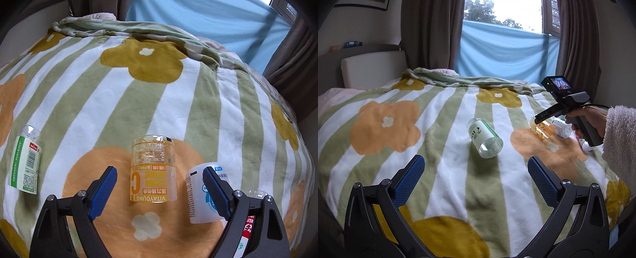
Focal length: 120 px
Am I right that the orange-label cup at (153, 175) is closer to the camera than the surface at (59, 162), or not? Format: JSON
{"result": true}
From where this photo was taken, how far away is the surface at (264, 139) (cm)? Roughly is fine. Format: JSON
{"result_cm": 24}
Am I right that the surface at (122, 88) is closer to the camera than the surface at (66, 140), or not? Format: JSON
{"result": false}
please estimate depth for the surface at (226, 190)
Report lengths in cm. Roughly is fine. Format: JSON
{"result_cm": 8}
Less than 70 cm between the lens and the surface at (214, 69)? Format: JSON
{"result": true}
